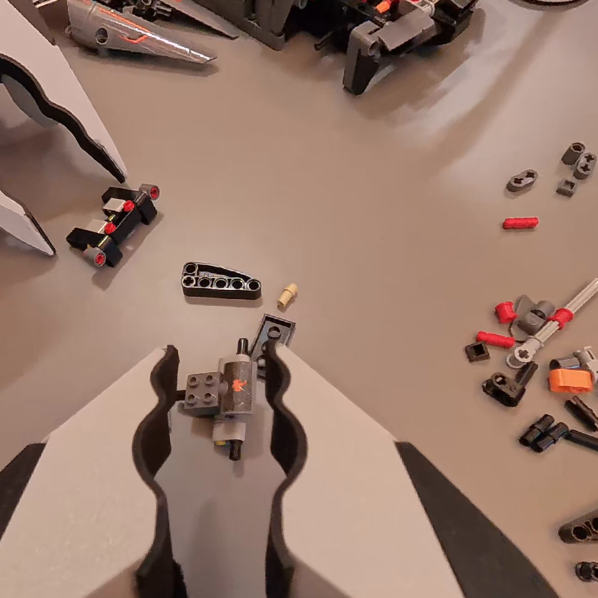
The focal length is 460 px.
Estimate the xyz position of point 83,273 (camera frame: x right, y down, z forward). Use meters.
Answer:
(-0.115, -0.012, 0.237)

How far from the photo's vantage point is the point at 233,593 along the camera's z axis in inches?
6.33

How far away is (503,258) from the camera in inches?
10.20

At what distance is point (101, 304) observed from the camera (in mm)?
228

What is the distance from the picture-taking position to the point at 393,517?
2.97 inches

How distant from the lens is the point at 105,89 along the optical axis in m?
0.313

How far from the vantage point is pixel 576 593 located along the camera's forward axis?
175 millimetres

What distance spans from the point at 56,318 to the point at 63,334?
0.43 inches

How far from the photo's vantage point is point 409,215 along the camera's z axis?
27.1cm

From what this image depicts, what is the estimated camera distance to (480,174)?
28.9cm

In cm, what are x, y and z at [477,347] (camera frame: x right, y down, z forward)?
(7.8, 2.5, 22.7)

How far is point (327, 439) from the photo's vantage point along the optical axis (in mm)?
93

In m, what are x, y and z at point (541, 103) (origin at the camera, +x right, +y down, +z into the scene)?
(0.132, -0.104, 0.320)
